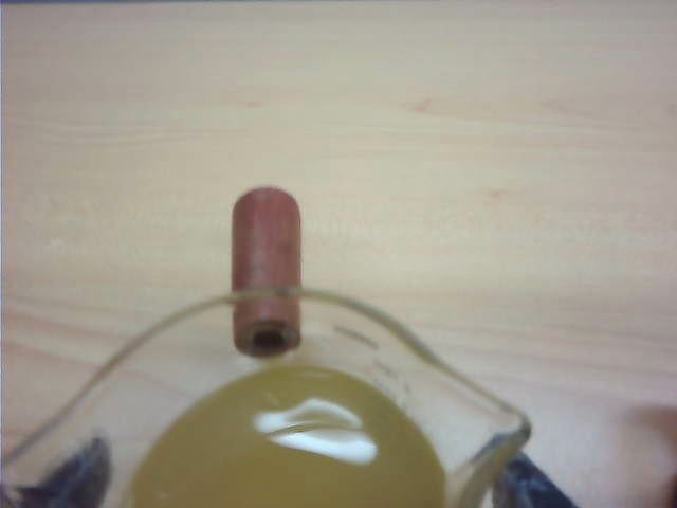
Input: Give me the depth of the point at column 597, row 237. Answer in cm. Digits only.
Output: 17.9
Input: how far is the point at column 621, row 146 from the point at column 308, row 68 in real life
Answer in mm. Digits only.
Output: 183
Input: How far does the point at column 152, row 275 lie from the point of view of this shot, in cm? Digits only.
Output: 17.0
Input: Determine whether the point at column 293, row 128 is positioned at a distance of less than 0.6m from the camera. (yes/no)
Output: yes
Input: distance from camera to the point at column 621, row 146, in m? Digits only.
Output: 0.224
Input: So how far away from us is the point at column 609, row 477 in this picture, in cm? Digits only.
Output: 11.5
